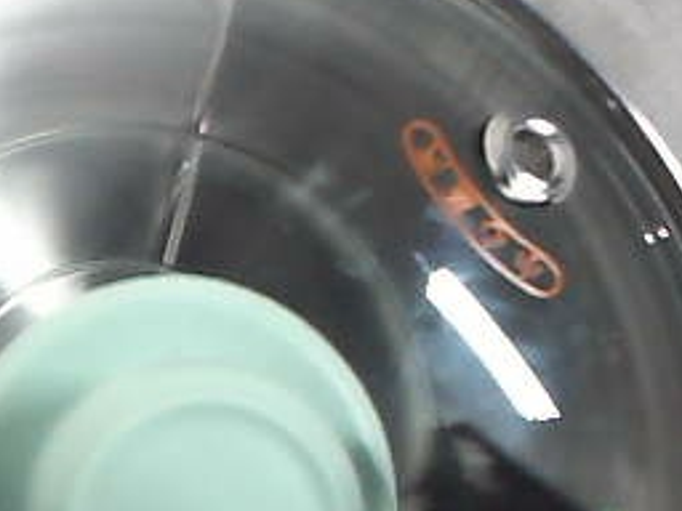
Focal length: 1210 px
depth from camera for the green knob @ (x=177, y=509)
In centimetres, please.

It's roughly 10.5 centimetres from the lens.

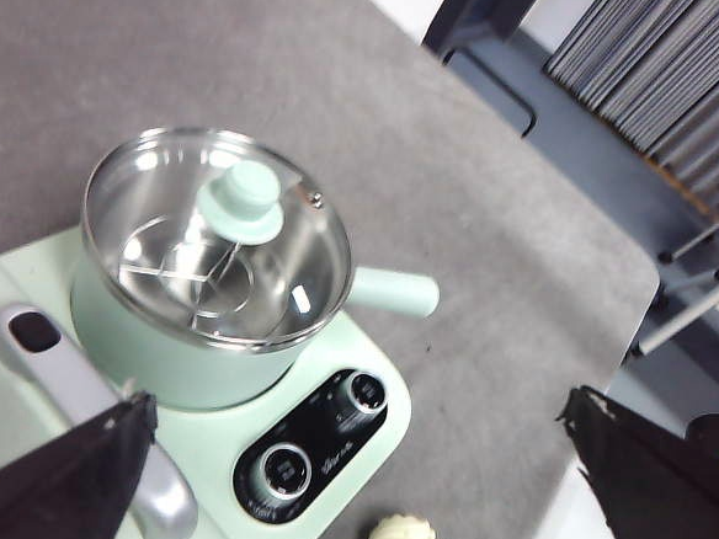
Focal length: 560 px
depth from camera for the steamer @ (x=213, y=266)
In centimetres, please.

It's roughly 35.6 centimetres from the lens.

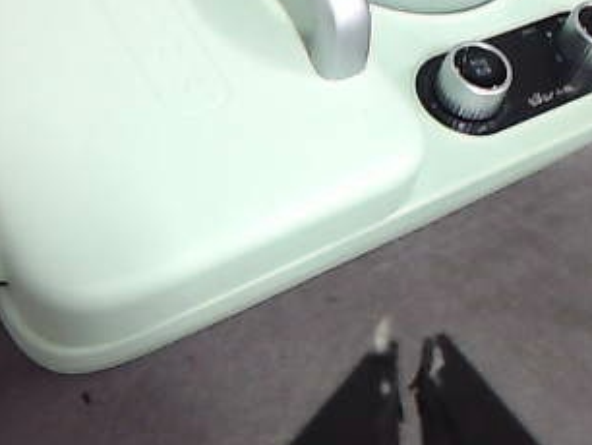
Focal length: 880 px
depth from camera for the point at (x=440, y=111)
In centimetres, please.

It's roughly 39.8 centimetres from the lens.

